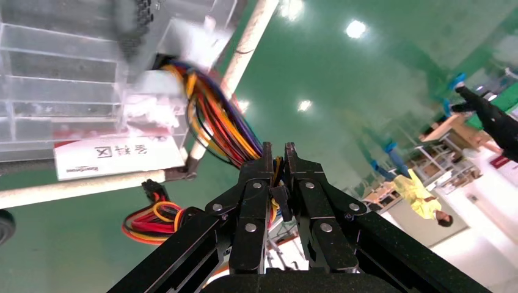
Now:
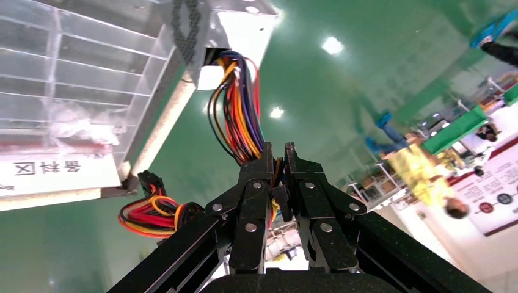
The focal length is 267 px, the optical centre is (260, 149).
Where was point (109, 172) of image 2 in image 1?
[172, 154]
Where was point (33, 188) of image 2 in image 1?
[112, 168]
